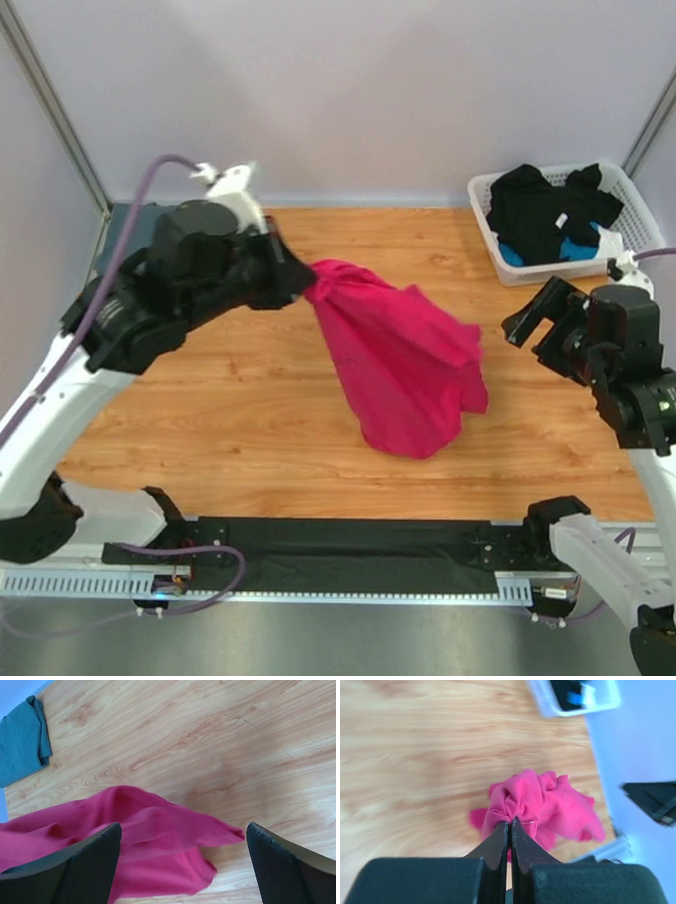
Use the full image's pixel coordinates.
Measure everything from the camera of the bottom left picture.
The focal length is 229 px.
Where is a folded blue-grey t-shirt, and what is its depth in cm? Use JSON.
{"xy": [21, 739], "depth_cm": 67.4}
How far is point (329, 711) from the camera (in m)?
0.342
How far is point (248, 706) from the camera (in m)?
0.399
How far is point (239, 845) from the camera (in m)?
0.404
